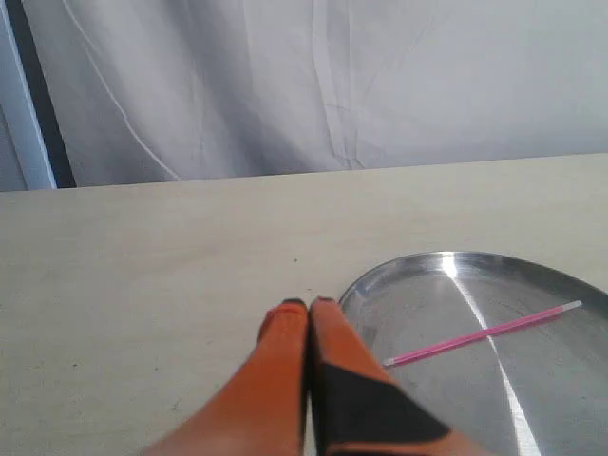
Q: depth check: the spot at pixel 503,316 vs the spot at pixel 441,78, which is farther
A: The spot at pixel 441,78 is deeper.
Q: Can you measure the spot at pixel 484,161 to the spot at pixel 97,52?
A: ~0.642 meters
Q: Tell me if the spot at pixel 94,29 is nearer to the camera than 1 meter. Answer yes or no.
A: Yes.
